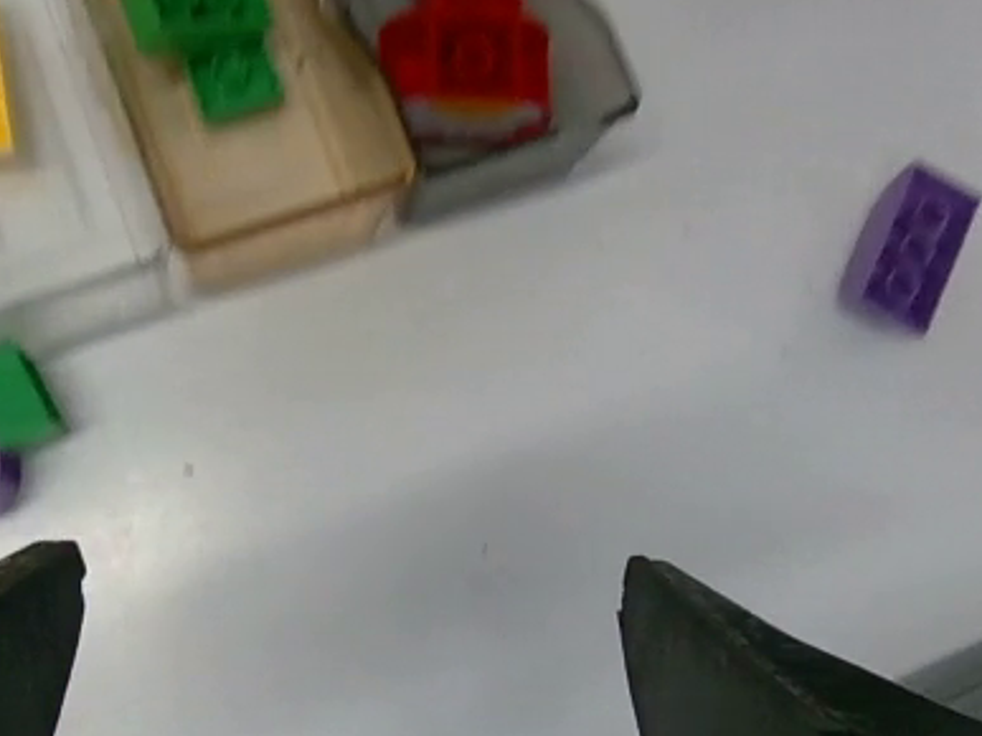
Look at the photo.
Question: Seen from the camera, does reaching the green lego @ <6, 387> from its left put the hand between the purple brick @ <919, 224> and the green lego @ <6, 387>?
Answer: No.

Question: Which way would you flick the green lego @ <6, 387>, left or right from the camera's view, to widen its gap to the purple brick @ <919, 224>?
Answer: Left.

